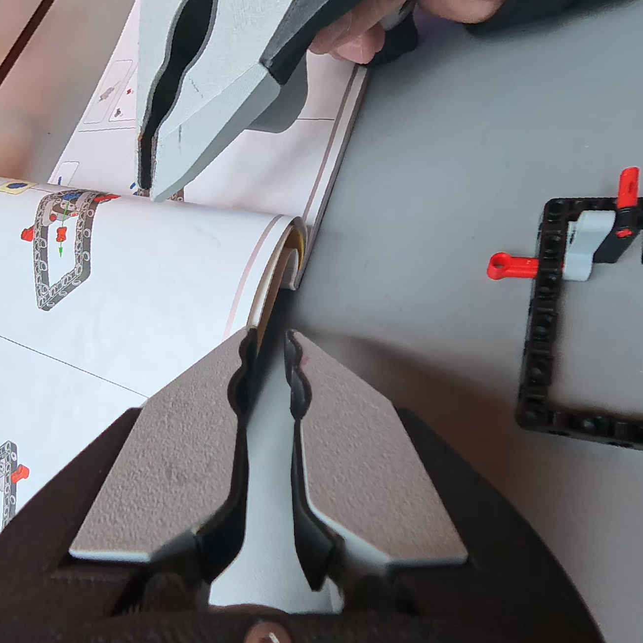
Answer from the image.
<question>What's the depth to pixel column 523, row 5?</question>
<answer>19 cm</answer>
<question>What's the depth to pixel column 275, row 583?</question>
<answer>13 cm</answer>
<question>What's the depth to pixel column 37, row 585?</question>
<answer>5 cm</answer>
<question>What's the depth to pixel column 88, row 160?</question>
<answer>25 cm</answer>
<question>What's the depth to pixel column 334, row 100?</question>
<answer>22 cm</answer>
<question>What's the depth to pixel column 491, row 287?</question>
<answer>17 cm</answer>
